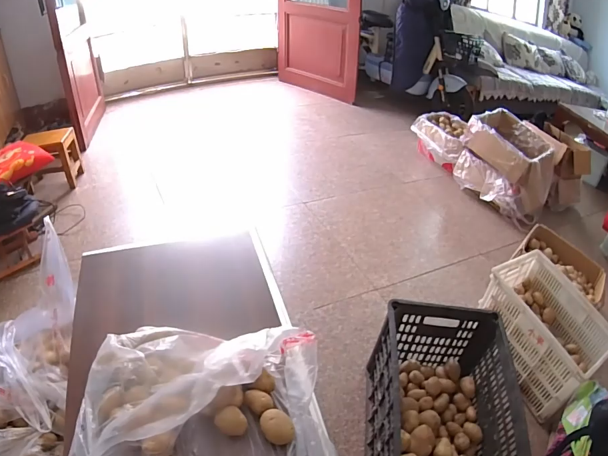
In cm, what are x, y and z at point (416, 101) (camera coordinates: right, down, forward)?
(81.2, -88.9, 272.3)

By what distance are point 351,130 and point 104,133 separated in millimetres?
1488

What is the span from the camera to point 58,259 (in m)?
0.885

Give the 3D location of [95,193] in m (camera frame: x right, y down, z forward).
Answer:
(-0.943, -0.183, 1.712)

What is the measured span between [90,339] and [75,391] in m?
0.143

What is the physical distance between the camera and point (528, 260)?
1319 mm

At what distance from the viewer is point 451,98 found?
2599mm

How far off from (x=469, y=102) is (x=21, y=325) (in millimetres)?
2797

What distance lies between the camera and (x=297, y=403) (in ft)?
2.291

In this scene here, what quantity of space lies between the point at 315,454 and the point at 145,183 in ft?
5.020

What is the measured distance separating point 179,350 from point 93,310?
30.6cm

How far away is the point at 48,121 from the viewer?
221.4 centimetres

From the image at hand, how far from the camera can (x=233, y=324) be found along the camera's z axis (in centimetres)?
91.3

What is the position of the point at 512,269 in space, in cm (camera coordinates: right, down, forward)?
(71.6, 11.0, 126.1)

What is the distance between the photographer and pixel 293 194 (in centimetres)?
181.2

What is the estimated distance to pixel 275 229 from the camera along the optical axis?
161.9cm

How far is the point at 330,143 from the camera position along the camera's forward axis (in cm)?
225.8
